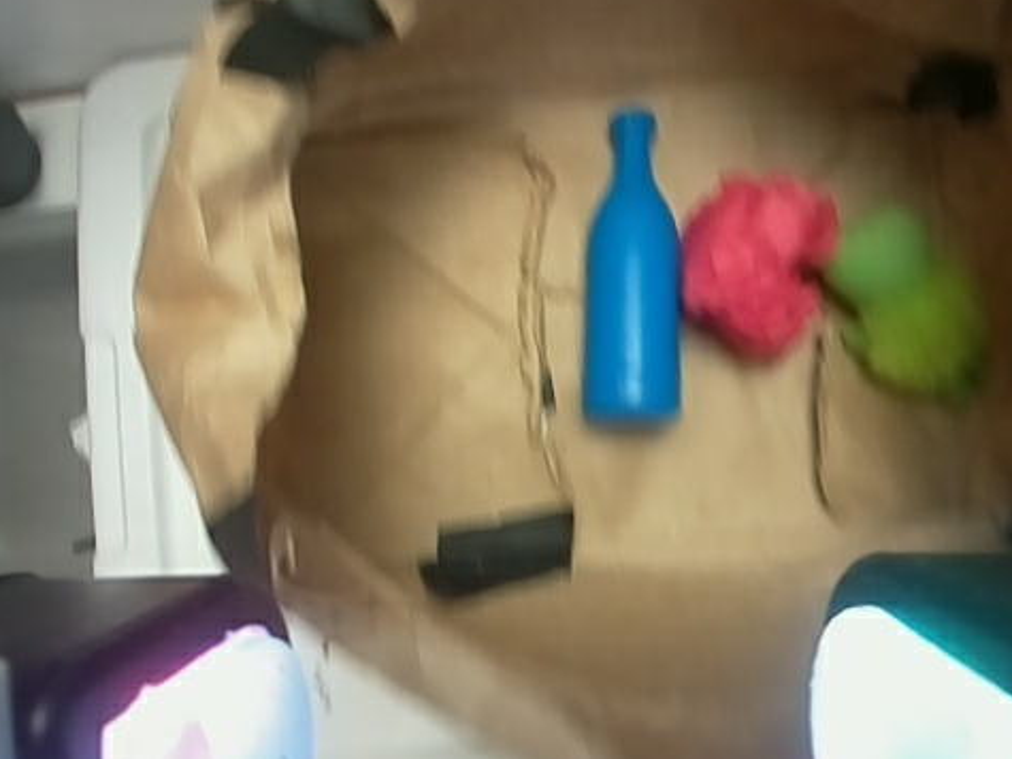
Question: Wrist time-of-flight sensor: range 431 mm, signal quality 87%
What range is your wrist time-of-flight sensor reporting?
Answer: The wrist time-of-flight sensor reports a range of 431 mm.

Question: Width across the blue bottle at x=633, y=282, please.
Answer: ~1.2 inches

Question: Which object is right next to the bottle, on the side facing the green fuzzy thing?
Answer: A crumpled pinkish-red ball

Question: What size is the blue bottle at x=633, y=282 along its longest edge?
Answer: ~4.5 inches

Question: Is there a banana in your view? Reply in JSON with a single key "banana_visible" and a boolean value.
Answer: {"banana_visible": false}

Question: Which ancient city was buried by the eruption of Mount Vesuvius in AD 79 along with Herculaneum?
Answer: Pompeii was buried along with Herculaneum by the eruption of Mount Vesuvius in AD 79.

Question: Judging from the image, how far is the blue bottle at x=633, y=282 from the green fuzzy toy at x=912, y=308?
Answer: ~3.7 inches

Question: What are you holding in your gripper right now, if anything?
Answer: Nothing

